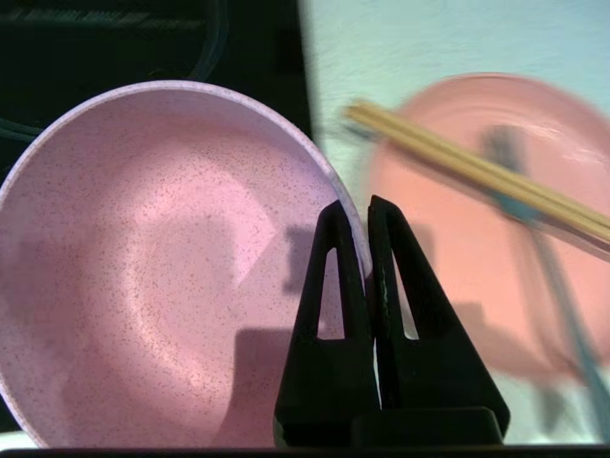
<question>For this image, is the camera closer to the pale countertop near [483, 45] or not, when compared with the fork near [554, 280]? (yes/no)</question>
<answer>no</answer>
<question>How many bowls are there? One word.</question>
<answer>One</answer>
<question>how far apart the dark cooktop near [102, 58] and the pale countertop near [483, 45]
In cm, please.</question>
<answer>27.1 cm</answer>
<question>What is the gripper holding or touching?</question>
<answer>The gripper is holding the rim of a pink speckled bowl.</answer>
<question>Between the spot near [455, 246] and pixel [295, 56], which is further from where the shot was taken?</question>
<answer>pixel [295, 56]</answer>
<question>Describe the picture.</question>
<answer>A black gripper grasps a pink speckled bowl over a dark cooktop, beside a blurry pink plate with wooden chopsticks and a metal fork on a pale countertop.</answer>
